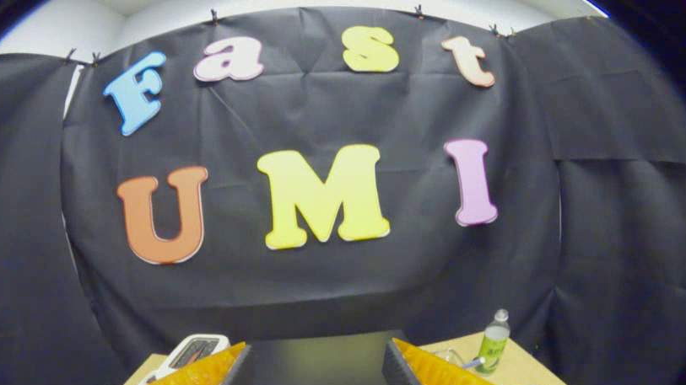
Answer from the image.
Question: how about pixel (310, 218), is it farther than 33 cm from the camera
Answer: yep

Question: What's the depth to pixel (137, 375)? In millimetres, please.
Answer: Maybe 412 mm.

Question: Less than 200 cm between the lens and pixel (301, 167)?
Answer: yep

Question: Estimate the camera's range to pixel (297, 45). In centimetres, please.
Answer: It's 82.0 cm away.

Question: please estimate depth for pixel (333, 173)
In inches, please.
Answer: Somewhere near 29.8 in.

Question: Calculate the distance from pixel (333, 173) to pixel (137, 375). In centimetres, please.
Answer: The distance is about 90.2 cm.

